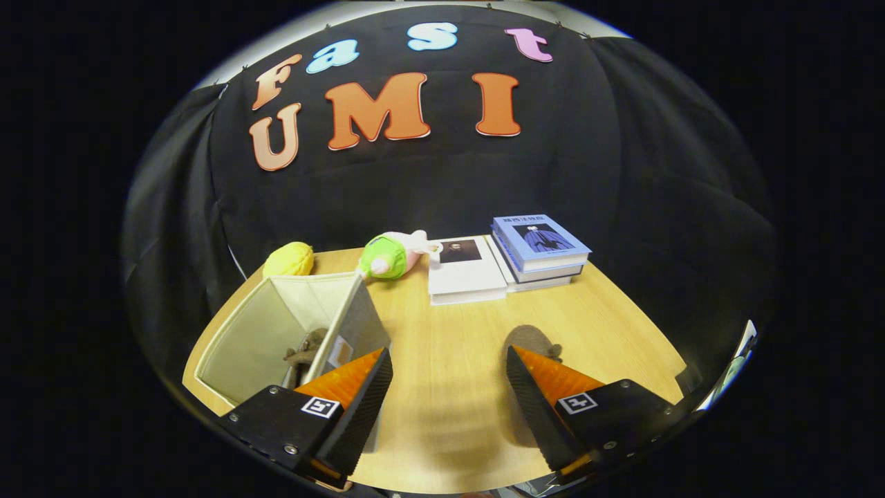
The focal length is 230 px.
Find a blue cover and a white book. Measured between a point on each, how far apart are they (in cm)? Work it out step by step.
Blue cover: at (536, 239), depth ≈ 46.9 cm
White book: at (465, 279), depth ≈ 47.1 cm
Difference across the image ≈ 18.3 cm
Depth difference = 47.1 − 46.9 = 0.2 cm
Total distance = √(difference across the image² + depth difference²) = √(18.3² + 0.2²) = 18.3 cm
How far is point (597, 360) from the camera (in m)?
0.271
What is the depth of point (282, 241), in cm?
79.0
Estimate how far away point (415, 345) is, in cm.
36.2
